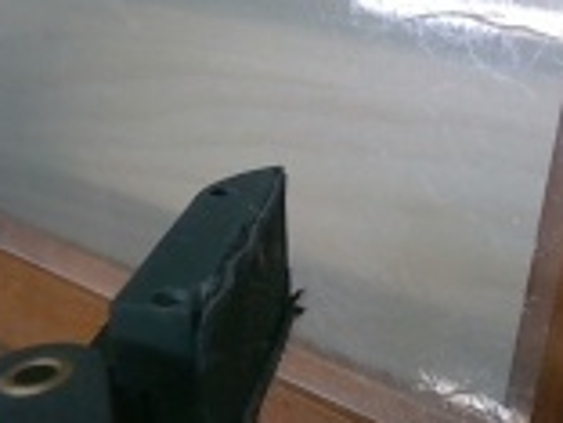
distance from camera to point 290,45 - 0.235 meters
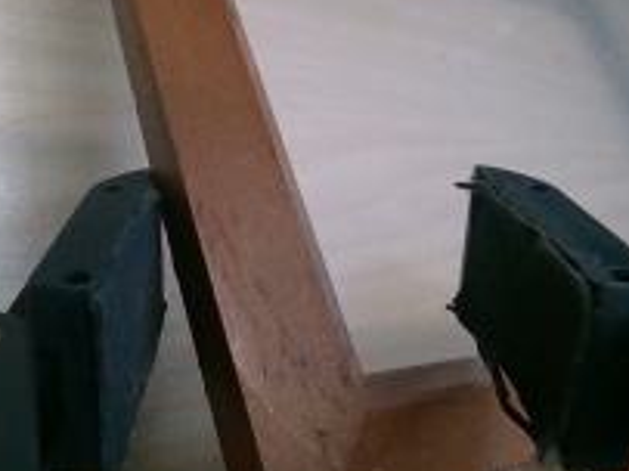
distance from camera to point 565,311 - 0.076 meters
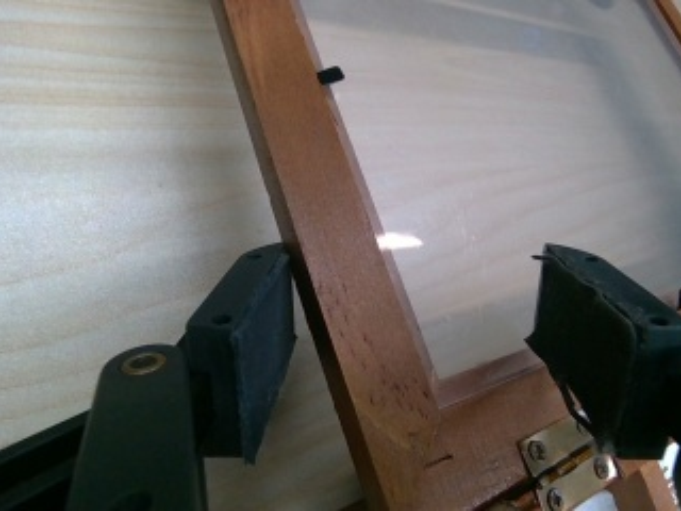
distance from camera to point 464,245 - 0.169 meters
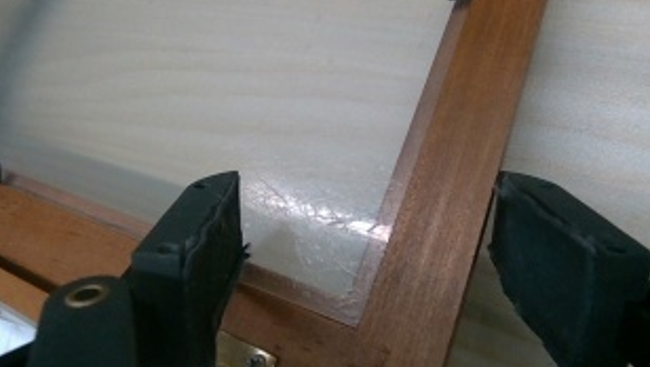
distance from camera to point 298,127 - 0.162 meters
